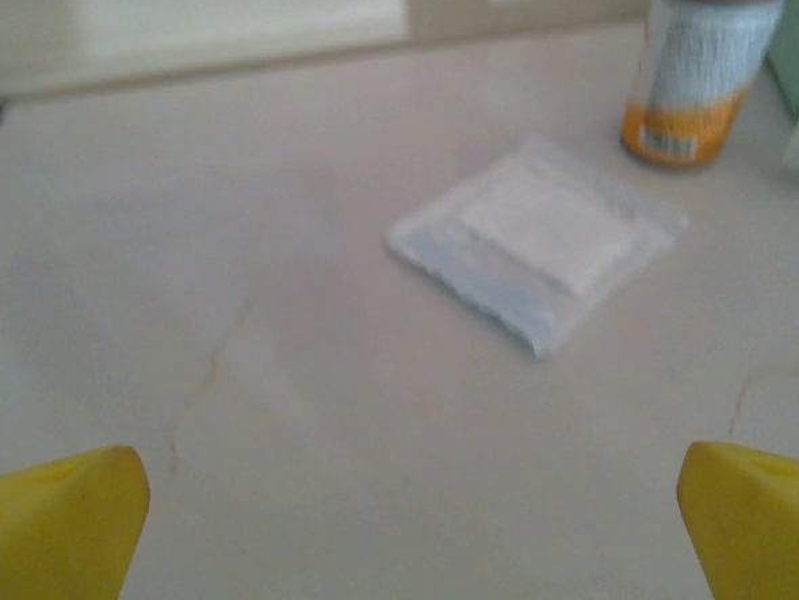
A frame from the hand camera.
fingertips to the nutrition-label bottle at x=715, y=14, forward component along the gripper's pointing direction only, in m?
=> 0.175 m
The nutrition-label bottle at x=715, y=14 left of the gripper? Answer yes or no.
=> no
